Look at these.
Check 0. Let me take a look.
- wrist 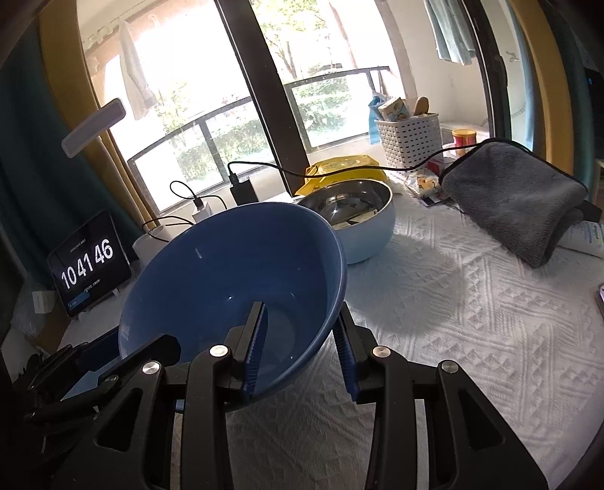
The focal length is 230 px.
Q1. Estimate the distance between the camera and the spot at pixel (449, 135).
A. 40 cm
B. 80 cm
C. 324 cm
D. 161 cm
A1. D. 161 cm

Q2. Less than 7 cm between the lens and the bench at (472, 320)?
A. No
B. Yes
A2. A. No

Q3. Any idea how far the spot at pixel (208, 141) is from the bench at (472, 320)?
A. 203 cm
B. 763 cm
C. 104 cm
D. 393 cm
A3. A. 203 cm

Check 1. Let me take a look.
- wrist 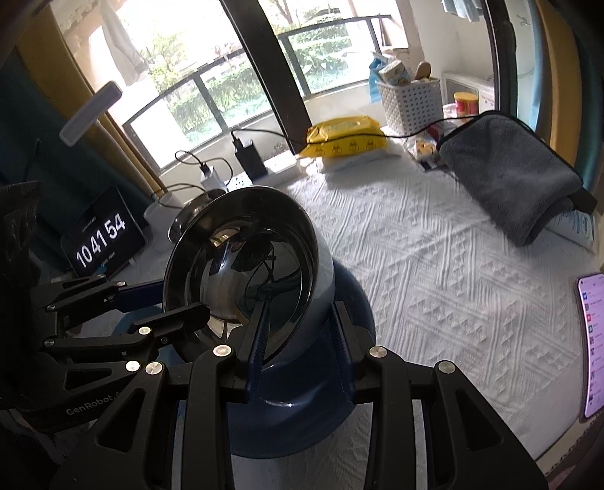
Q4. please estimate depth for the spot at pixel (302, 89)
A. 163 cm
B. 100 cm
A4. A. 163 cm

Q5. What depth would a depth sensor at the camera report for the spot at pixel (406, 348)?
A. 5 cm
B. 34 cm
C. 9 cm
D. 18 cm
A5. D. 18 cm

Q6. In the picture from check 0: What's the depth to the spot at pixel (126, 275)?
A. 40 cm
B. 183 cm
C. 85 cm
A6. A. 40 cm

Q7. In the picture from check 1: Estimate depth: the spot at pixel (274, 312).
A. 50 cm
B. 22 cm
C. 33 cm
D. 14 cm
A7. D. 14 cm

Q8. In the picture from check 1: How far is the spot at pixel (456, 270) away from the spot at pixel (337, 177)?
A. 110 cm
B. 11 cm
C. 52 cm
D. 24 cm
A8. D. 24 cm

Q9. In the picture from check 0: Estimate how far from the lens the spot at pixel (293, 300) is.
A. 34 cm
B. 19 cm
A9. B. 19 cm

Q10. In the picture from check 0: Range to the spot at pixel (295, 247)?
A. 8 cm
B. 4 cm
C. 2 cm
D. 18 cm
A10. D. 18 cm

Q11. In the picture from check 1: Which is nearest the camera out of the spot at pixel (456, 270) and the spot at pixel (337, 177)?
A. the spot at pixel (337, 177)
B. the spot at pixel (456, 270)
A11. B. the spot at pixel (456, 270)

